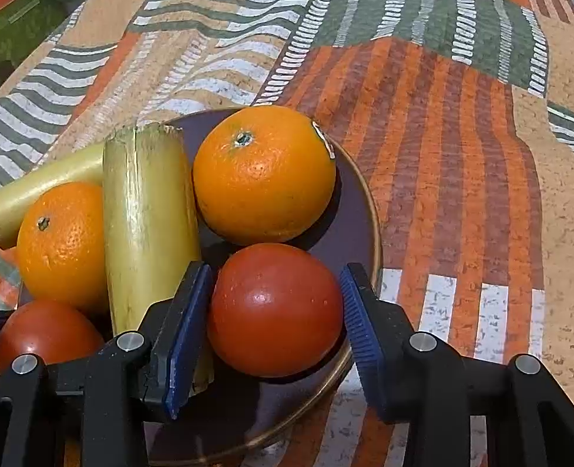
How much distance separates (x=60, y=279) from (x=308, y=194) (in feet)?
0.356

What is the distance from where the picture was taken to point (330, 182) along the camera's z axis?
0.473 feet

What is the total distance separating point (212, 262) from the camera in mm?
160

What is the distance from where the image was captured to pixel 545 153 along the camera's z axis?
0.165 metres

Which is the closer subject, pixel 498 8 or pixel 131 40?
pixel 498 8

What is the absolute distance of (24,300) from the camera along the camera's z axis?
162 mm

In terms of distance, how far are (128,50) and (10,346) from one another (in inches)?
11.78

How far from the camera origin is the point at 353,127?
0.214 m

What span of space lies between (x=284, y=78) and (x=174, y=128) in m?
0.135

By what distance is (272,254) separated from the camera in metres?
0.113

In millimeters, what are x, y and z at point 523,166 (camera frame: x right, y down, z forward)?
(125, -31, 160)

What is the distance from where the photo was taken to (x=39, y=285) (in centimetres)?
13.2

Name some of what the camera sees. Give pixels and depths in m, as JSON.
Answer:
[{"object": "dark purple plate", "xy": [359, 207], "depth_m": 0.150}, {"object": "patchwork bedspread", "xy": [458, 124], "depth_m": 0.206}]

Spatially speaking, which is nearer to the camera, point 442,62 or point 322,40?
point 442,62

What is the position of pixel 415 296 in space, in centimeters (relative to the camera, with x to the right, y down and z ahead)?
(5.1, 2.6, 13.9)

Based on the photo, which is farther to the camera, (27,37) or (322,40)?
(27,37)

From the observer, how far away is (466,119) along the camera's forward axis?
0.210 metres

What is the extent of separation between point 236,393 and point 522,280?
123 mm
